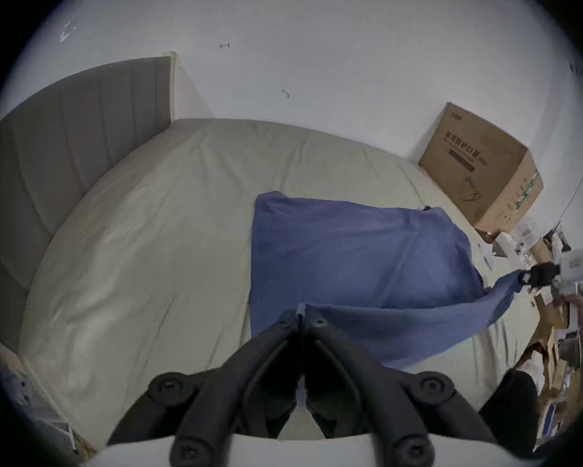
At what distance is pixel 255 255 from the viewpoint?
29.2cm

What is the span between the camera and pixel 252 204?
14.83 inches

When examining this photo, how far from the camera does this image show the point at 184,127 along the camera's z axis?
2.196ft

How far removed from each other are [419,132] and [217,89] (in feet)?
3.78

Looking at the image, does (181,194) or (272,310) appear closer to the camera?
(272,310)

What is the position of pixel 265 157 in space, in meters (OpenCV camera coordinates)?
(-0.080, -0.228, 0.532)

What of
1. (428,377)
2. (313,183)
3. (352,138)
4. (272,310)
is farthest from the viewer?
(352,138)

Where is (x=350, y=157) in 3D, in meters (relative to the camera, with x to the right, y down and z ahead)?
(0.231, -0.302, 0.679)

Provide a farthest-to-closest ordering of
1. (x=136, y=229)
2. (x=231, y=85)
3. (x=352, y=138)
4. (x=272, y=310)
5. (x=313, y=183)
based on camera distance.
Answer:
(x=352, y=138) → (x=231, y=85) → (x=313, y=183) → (x=136, y=229) → (x=272, y=310)

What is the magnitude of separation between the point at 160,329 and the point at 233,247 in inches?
6.61

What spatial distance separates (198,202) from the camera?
35.1cm

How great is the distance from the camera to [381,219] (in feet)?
1.41

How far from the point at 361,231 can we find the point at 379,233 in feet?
0.16

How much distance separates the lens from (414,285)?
30.6cm

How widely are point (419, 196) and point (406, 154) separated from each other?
56.2 centimetres

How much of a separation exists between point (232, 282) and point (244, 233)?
0.312ft

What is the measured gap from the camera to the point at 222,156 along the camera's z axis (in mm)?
499

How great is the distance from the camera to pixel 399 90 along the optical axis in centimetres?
67.4

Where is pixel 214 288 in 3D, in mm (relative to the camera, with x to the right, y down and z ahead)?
(-108, 76, 241)

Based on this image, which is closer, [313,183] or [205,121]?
[313,183]

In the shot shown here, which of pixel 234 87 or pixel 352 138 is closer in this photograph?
pixel 234 87

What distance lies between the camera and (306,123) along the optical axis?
85.2cm

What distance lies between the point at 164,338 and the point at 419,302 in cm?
41.5
